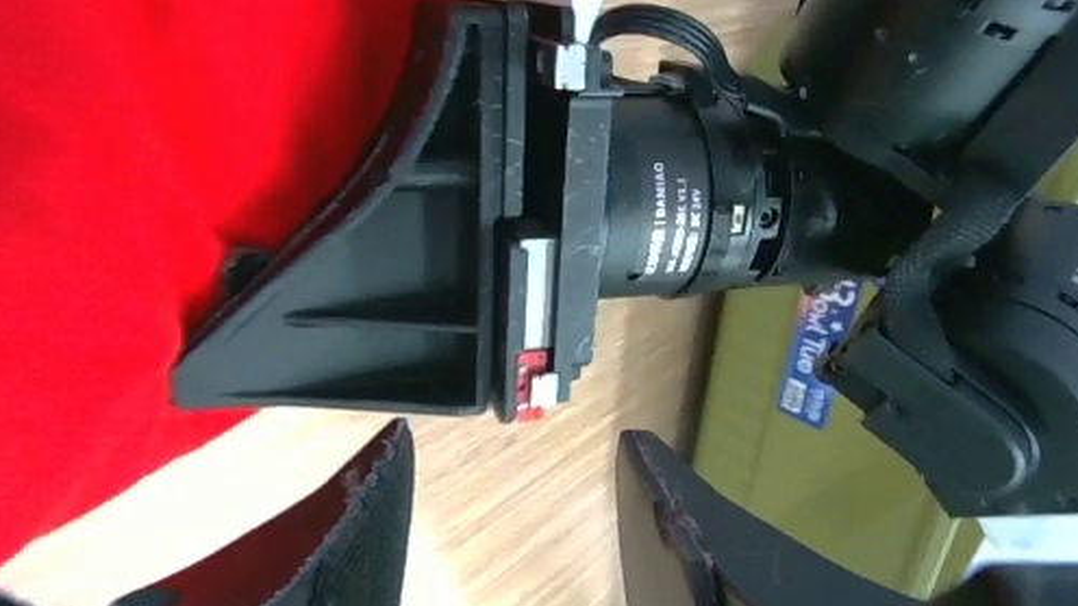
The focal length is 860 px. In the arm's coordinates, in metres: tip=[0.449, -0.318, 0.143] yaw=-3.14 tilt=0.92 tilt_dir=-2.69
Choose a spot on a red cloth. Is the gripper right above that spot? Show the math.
Red cloth: pixel (124, 22)
Going straight down, the gripper lands at: (181, 264)
Error right in the picture ≈ 0.001 m
Error up in the picture ≈ 0.056 m
Picture right, in the arm's axes = (cos(yaw), sin(yaw)) = (cos(-3.14), sin(-3.14)) = (-1.000, -0.002)
Picture up, in the arm's axes = (-sin(yaw), cos(yaw)) = (0.002, -1.000)
Move = error right × picture right + error up × picture up = 0.001 × (-1.000, -0.002) + 0.056 × (0.002, -1.000) = (-0.001, -0.056) m
New position = tip + move = (0.449, -0.318) + (-0.001, -0.056) = (0.448, -0.374) m
Length of the move = √((-0.001)² + (-0.056)²) = 0.056 m
Lined up (within 0.02 m)? 0.056 ≥ 0.02, so no
